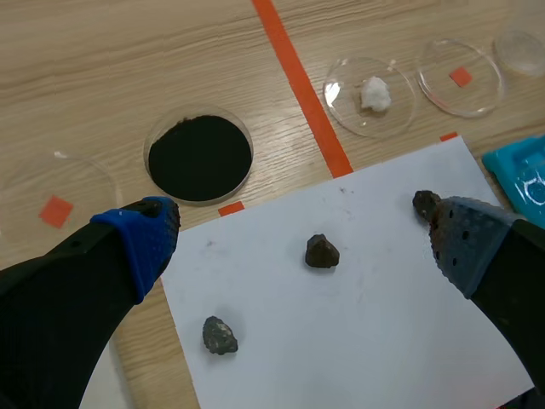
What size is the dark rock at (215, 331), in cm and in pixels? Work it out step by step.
True span ≈ 2.6 cm
Edge pixels: (208, 318), (226, 352)
Apparent span = √((226 - 208)² + (352 - 318)²) = 38 px
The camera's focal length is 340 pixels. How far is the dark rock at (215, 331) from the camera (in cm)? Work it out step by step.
Depth = focal length × true span / apparent span = 340 × 2.6 / 38 = 23.3 cm
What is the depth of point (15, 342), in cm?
5.8
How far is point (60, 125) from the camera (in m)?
0.276
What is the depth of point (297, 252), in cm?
26.7
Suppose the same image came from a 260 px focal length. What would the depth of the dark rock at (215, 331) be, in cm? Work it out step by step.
Depth = focal length × true span / apparent span = 260 × 2.6 / 38 = 17.8 cm
